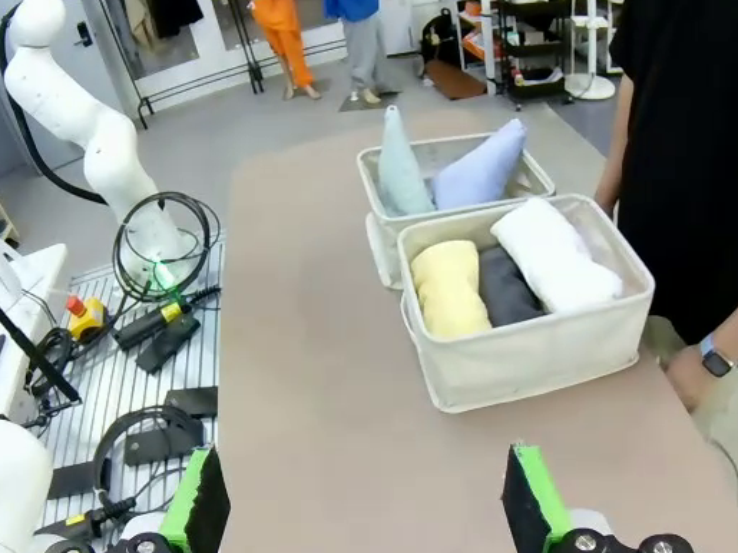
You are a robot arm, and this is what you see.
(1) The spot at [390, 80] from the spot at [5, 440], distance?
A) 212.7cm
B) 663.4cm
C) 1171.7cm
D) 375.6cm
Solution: D) 375.6cm
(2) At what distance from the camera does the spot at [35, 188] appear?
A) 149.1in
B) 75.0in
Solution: A) 149.1in
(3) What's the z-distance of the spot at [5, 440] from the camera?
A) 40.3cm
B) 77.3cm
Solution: A) 40.3cm
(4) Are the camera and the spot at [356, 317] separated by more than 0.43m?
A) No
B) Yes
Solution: B) Yes
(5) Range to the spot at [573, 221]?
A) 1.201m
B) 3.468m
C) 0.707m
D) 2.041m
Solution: C) 0.707m
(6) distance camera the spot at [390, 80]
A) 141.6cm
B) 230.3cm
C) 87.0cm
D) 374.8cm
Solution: D) 374.8cm
